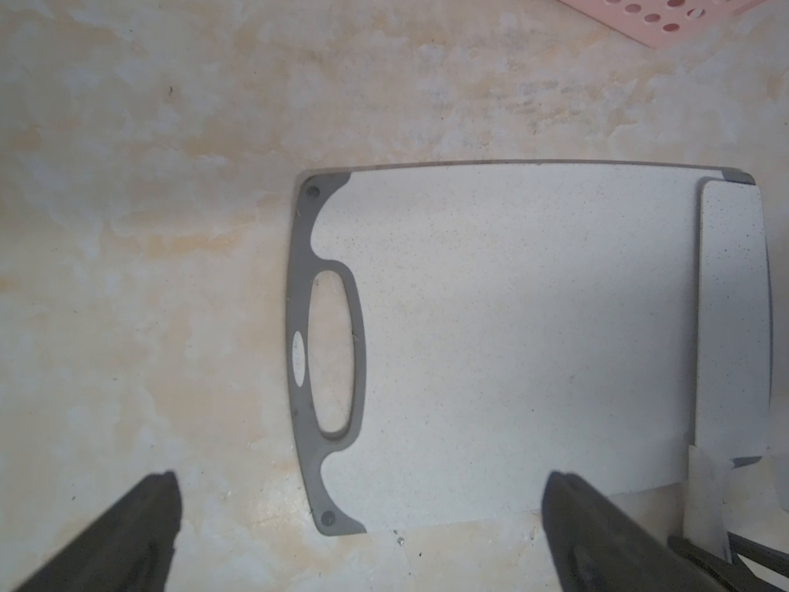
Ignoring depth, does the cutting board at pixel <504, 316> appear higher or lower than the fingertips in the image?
Higher
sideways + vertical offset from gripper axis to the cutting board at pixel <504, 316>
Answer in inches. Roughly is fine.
Right: 4 in, down: 2 in
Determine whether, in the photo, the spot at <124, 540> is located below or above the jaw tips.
Below
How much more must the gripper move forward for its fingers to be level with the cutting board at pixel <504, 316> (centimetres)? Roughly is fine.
Approximately 14 cm
